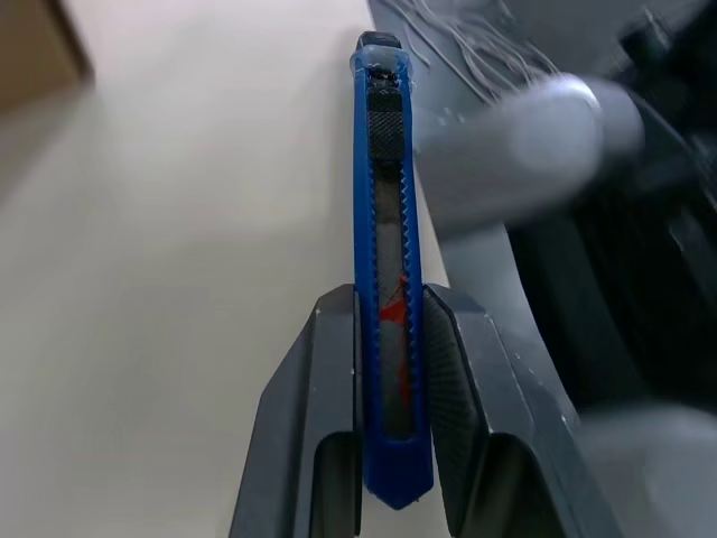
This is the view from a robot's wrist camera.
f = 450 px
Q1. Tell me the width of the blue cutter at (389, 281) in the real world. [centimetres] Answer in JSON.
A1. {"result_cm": 1.5}

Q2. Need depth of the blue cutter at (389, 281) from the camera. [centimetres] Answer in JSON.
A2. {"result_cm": 9.5}

